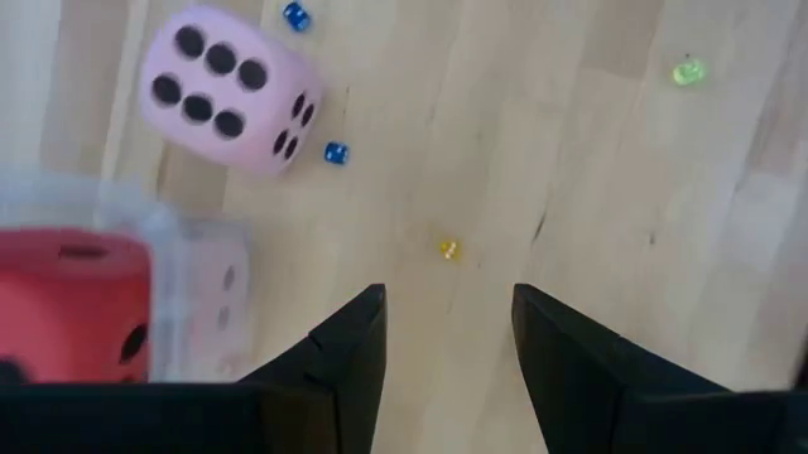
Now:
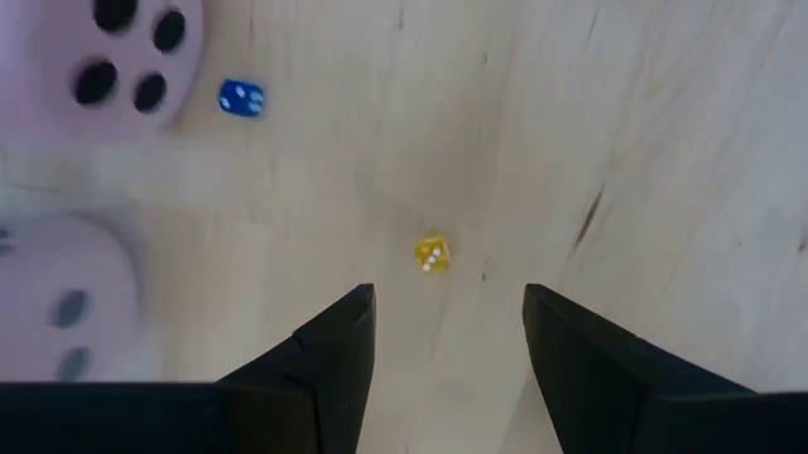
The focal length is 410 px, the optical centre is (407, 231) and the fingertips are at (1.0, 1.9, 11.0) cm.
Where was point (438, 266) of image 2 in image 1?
[451, 256]
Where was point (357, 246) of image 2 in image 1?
[397, 244]
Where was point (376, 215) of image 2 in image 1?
[413, 223]
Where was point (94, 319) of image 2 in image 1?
[235, 289]
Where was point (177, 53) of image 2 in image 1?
[306, 126]
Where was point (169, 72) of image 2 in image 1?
[300, 136]
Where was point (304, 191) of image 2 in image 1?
[368, 209]
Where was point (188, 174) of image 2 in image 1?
[296, 198]
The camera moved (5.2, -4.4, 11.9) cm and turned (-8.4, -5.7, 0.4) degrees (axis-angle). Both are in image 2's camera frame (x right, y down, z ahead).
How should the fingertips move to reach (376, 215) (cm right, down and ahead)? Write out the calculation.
Same point in image 1: (413, 223)
Lens distortion: small
With the camera's turn undone = (413, 223) rotated by (8.4, 5.7, -0.4) degrees = (454, 162)
Parallax in x = 454 - 376 = 78 px
Pixels from centre = 454 - 407 = 47 px
Depth = (focal length * move right - pixels from centre * move ahead) / parallax = (410 * 5.2 - 47 * 11.9) / 78 = (2132 - 559.3) / 78 = 1572.7 / 78 = 20.2 cm
Right of the camera = (x - centre x) * depth / focal length = (376 - 407) * 20.2 / 410 = -1.5 cm
Down from the camera = (y - centre y) * depth / focal length = (215 - 231) * 20.2 / 410 = -0.8 cm
Offset = (right, down, depth) - fingertips = (-1.5, -0.8, 20.2) - (1.0, 1.9, 11.0) = (-2.5, -2.7, 9.2) cm
Between the fingers? no
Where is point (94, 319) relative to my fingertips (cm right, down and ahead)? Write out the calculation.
Same point in image 1: (235, 289)
Lens distortion: small
With the camera's turn undone = (235, 289) rotated by (8.4, 5.7, -0.4) degrees = (283, 229)
Parallax in x = 283 - 94 = 189 px
Pixels from centre = 283 - 407 = -124 px
Depth = (focal length * move right - pixels from centre * move ahead) / parallax = (410 * 5.2 - (-124) * 11.9) / 189 = (2132 - (-1475.6)) / 189 = 3607.6 / 189 = 19.1 cm
Right of the camera ~ -14.8 cm
Down from the camera ~ 4.2 cm
Offset = (right, down, depth) - fingertips = (-14.8, 4.2, 19.1) - (1.0, 1.9, 11.0) = (-15.8, 2.3, 8.1) cm
Between the fingers? no
